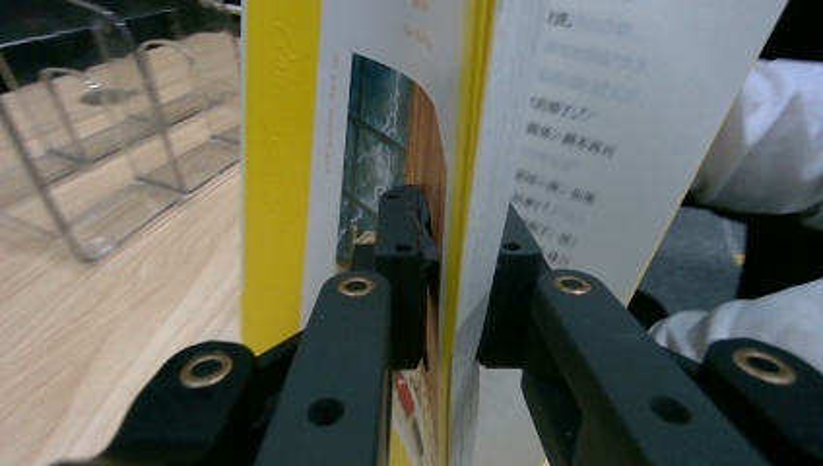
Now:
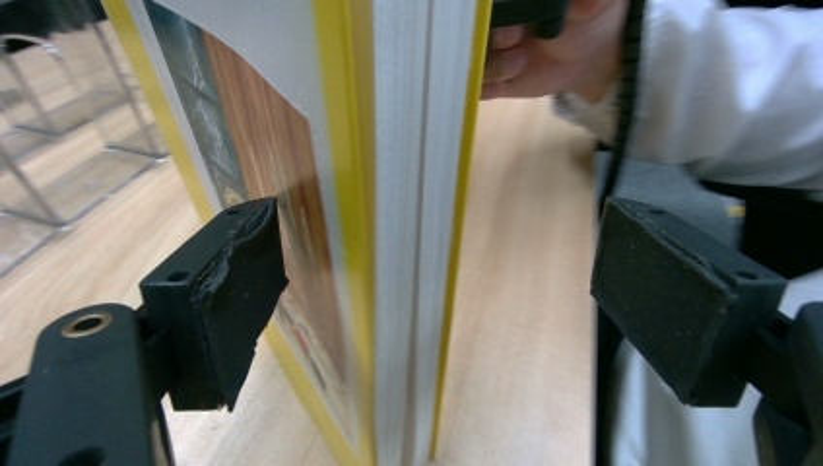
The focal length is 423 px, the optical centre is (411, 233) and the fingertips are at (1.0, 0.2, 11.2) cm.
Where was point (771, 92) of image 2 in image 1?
[766, 131]
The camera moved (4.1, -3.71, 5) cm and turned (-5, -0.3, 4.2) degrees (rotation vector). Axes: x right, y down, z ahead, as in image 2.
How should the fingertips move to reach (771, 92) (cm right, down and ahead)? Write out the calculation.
Same point in image 1: (766, 131)
Lens distortion: small
Corrected for the turn = (766, 131) rotated by (5, 0.3, -4.2) degrees = (770, 63)
Shift in y = 63 − 92 = -29 px
Pixels from centre = 63 − 233 = -170 px
Depth = (focal length × move down − pixels from centre × move ahead) ÷ shift = (423 × (-3.71) − (-170) × 5) ÷ (-29) = (-1569.33 − (-850)) ÷ (-29) = -719.33 ÷ (-29) = 24.8 cm
Right of the camera ≈ 21.3 cm
Down from the camera ≈ -8.4 cm
Offset = (right, down, depth) − fingertips = (21.3, -8.4, 24.8) − (1.0, 0.2, 11.2) = (20.3, -8.6, 13.6) cm
Between the fingers? no
